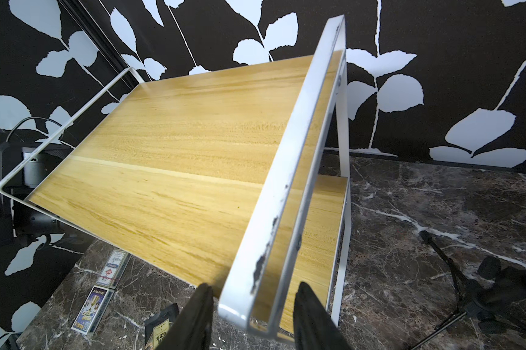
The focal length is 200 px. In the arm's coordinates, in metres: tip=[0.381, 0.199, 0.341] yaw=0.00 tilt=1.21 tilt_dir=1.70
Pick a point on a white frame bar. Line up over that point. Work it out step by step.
White frame bar: at (250, 262)
Where the gripper would land: (251, 289)
Gap right in the picture ≈ 0.010 m
Gap up in the picture ≈ 0.000 m
Picture right, in the arm's axes = (cos(yaw), sin(yaw)) = (cos(0.00), sin(0.00)) = (1.000, 0.000)
Picture up, in the arm's axes = (-sin(yaw), cos(yaw)) = (0.000, 1.000)
Move = gap right × picture right + gap up × picture up = 0.010 × (1.000, 0.000) + 0.000 × (0.000, 1.000) = (0.010, 0.000) m
New position = tip + move = (0.381, 0.199) + (0.010, 0.000) = (0.391, 0.199) m
Distance to move = √(0.010² + 0.000²) = 0.010 m
Already lined up (within 0.02 m)? 0.010 < 0.02, so yes
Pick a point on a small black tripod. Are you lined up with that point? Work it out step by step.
Small black tripod: at (482, 303)
Where the gripper would land: (251, 289)
Gap right in the picture ≈ 0.203 m
Gap up in the picture ≈ 0.029 m, after correcting for the viewing angle (in raw pixels, the point is below the landing spot)
Picture right, in the arm's axes = (cos(yaw), sin(yaw)) = (cos(0.00), sin(0.00)) = (1.000, 0.000)
Picture up, in the arm's axes = (-sin(yaw), cos(yaw)) = (0.000, 1.000)
Move = gap right × picture right + gap up × picture up = 0.203 × (1.000, 0.000) + 0.029 × (0.000, 1.000) = (0.203, 0.029) m
New position = tip + move = (0.381, 0.199) + (0.203, 0.029) = (0.584, 0.228) m
Distance to move = √(0.203² + 0.029²) = 0.205 m
Lined up (within 0.02 m)? 0.205 ≥ 0.02, so no
